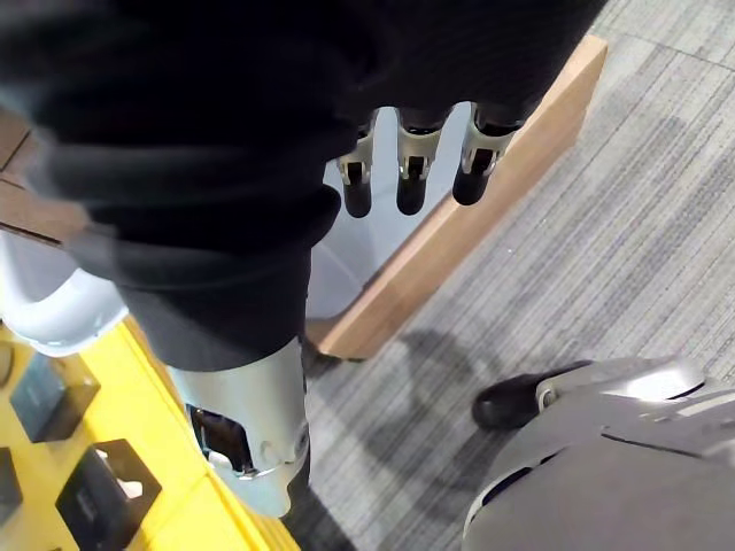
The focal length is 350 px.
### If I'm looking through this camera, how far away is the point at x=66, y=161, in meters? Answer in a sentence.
Along the camera's viewing axis, the point at x=66, y=161 is 0.043m out.

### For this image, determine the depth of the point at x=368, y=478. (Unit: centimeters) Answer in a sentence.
The point at x=368, y=478 has a depth from the camera of 58.8cm.

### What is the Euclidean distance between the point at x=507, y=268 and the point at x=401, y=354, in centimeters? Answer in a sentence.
The segment joining the point at x=507, y=268 and the point at x=401, y=354 has a length of 22.9cm.

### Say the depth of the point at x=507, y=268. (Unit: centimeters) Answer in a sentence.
Along the camera's viewing axis, the point at x=507, y=268 is 57.2cm out.

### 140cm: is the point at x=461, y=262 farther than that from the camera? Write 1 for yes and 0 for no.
0

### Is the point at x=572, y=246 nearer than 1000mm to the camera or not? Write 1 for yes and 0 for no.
1

